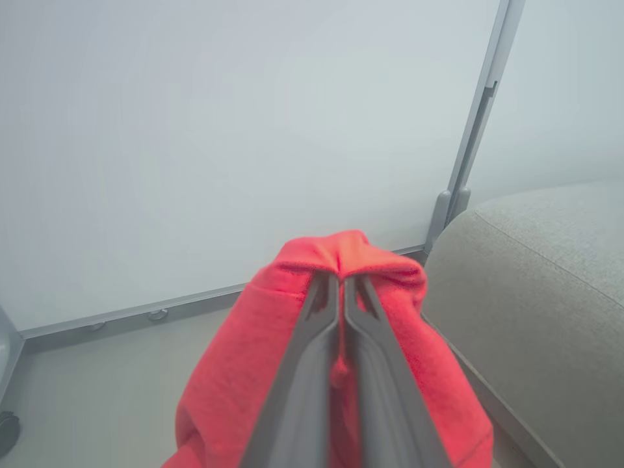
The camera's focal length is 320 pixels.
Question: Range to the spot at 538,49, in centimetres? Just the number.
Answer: 64

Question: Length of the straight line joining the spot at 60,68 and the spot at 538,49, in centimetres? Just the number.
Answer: 87

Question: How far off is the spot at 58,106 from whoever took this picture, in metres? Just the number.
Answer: 0.41

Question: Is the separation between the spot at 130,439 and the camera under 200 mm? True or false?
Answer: false

